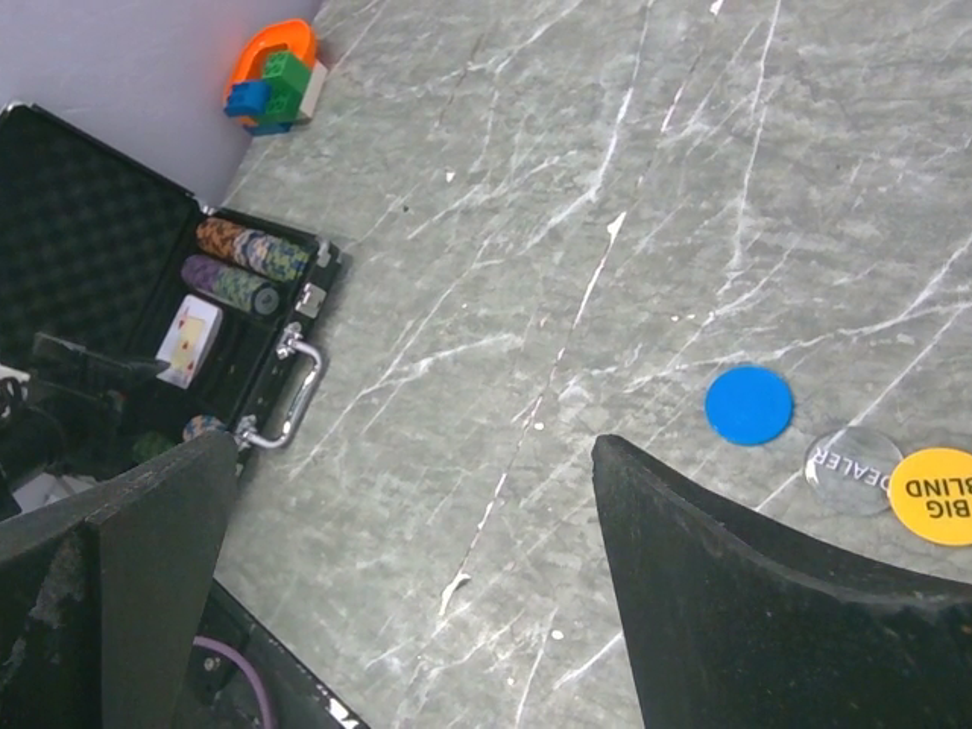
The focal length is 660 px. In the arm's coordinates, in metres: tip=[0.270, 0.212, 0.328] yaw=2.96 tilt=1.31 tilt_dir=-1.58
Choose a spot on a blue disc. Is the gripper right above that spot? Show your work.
Blue disc: at (747, 395)
Going straight down, the gripper lands at: (713, 561)
Offset right in the image ≈ 0.036 m
Offset up in the image ≈ 0.097 m
Image right, in the arm's axes = (cos(yaw), sin(yaw)) = (cos(2.96), sin(2.96)) = (-0.984, 0.181)
Image up, in the arm's axes = (-sin(yaw), cos(yaw)) = (-0.181, -0.984)
Move = offset right * image right + offset up * image up = 0.036 * (-0.984, 0.181) + 0.097 * (-0.181, -0.984) = (-0.053, -0.089) m
New position = tip + move = (0.270, 0.212) + (-0.053, -0.089) = (0.217, 0.123) m
Distance to move = sqrt((-0.053)^2 + (-0.089)^2) = 0.104 m
Lined up (within 0.02 m)? 0.104 >= 0.02, so no
